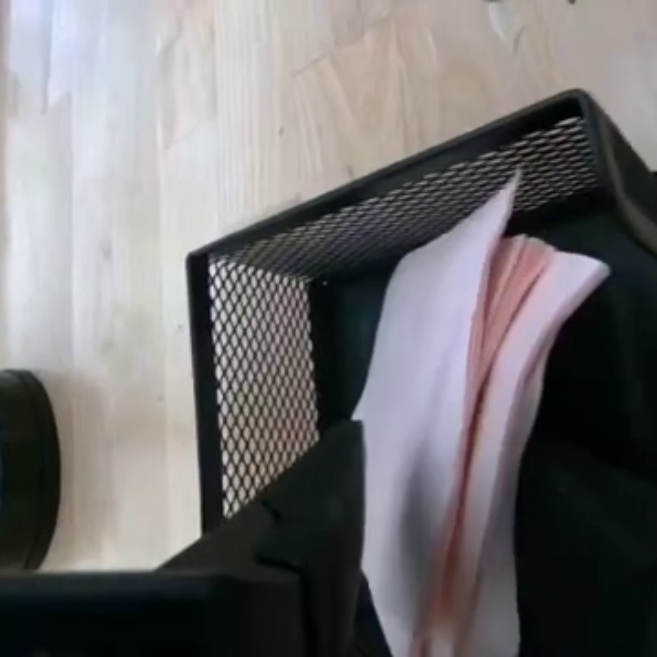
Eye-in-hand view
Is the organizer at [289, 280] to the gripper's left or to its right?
Left, judging by the image.
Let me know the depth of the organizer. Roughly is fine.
Close to 16 centimetres.
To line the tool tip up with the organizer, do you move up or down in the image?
Go up.
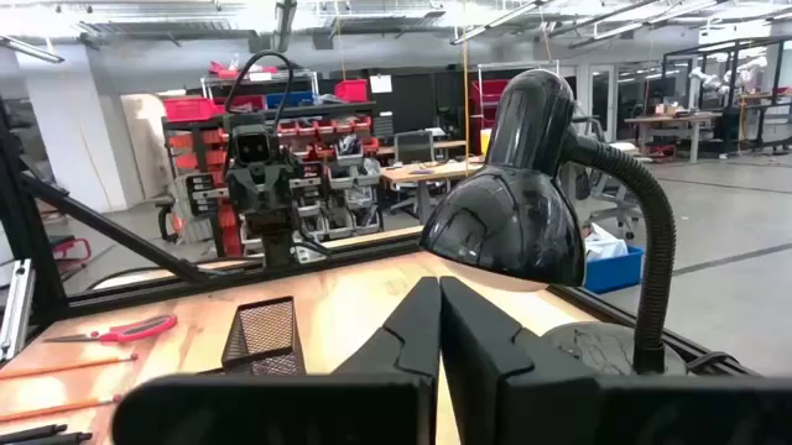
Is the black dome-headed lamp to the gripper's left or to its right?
Right, judging by the image.
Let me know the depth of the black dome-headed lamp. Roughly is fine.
Close to 26 centimetres.
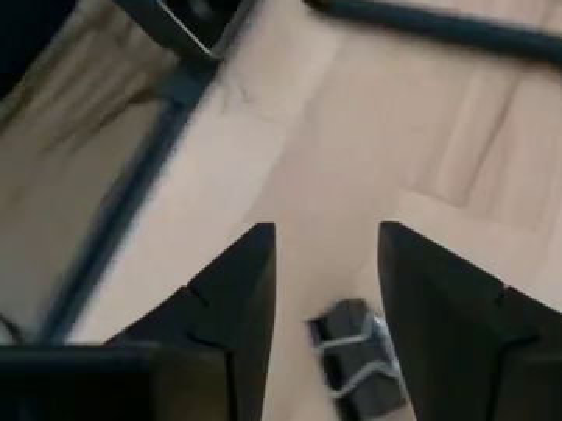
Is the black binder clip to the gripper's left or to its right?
Right, judging by the image.
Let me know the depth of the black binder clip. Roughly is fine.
Close to 15 centimetres.
